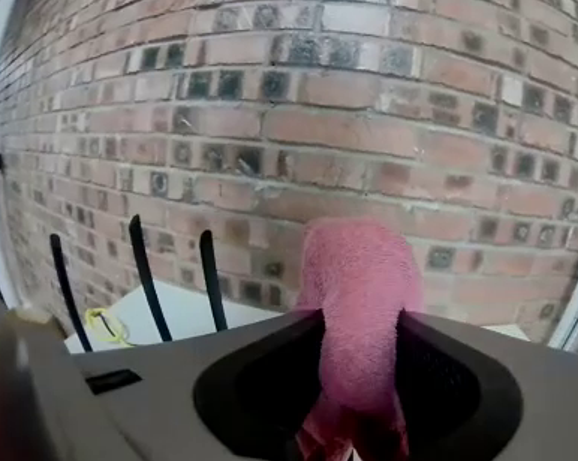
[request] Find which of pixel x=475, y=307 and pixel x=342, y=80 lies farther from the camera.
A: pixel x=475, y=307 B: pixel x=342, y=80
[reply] A
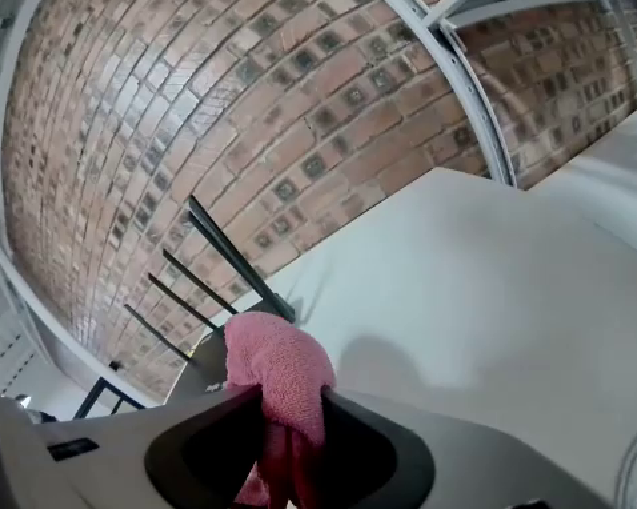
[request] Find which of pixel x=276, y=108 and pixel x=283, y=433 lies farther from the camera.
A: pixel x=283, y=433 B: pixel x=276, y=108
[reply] B
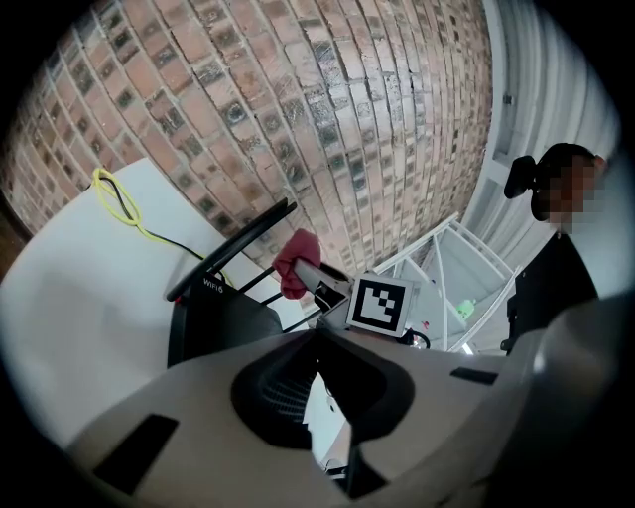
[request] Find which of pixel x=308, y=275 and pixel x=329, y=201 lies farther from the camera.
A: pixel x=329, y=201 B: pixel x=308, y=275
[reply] A
